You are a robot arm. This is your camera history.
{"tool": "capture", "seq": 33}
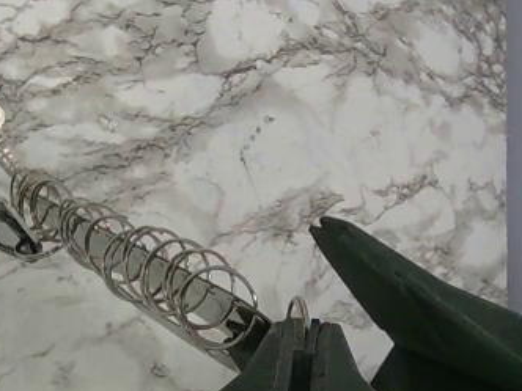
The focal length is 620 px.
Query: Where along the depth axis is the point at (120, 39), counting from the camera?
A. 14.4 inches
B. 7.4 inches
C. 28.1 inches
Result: A
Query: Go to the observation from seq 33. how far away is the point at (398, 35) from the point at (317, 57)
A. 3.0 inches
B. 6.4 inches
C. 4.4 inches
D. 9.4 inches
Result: C
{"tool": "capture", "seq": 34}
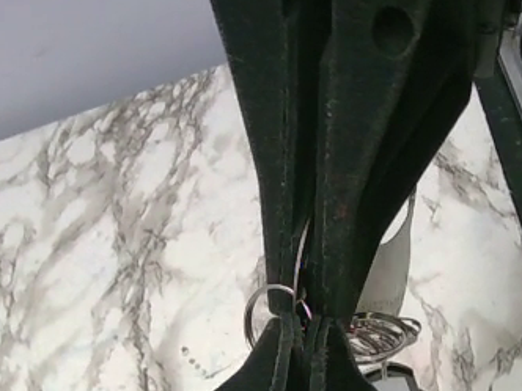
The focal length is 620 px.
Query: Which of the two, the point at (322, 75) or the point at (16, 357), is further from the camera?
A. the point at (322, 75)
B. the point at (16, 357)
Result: B
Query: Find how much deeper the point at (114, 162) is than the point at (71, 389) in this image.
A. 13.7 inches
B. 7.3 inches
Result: B
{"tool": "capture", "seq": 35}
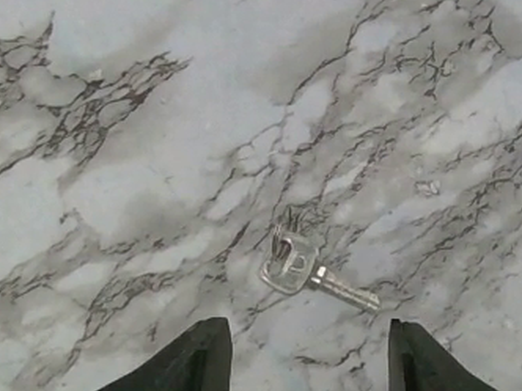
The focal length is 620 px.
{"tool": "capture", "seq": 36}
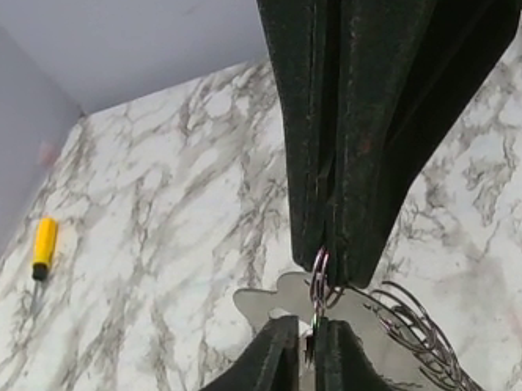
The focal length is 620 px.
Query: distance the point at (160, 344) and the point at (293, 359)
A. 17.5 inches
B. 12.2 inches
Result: A
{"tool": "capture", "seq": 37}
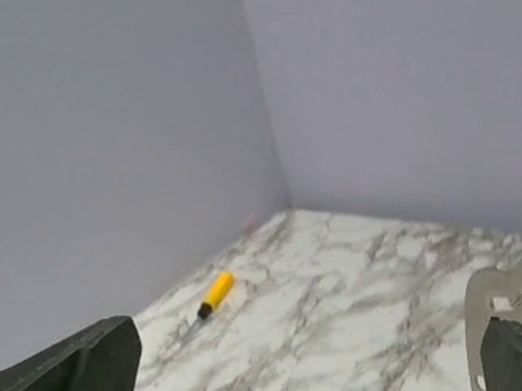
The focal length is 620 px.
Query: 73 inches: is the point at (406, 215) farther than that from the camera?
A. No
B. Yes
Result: A
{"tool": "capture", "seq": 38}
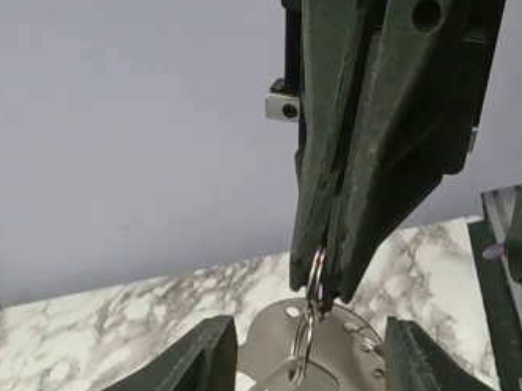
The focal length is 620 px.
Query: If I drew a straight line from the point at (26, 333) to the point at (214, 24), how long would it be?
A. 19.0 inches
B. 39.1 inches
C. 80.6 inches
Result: A
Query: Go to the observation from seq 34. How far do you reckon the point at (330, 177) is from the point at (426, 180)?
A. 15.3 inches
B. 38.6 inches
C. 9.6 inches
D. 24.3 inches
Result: A
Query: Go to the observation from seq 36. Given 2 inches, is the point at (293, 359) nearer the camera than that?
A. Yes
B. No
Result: B
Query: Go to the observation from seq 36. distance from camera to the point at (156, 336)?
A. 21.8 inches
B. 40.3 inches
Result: A
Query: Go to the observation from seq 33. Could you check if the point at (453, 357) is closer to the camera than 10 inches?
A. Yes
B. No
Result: A
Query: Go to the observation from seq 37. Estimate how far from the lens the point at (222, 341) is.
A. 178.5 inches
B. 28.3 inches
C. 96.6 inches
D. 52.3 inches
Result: B
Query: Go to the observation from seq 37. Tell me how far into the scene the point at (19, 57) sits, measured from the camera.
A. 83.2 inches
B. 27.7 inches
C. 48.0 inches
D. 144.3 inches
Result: B
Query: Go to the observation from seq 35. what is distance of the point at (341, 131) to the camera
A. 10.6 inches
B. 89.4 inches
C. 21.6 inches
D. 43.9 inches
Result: A
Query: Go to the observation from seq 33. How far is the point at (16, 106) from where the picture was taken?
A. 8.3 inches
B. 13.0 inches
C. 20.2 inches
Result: B
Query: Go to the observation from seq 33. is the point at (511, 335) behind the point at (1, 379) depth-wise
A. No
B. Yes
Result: A
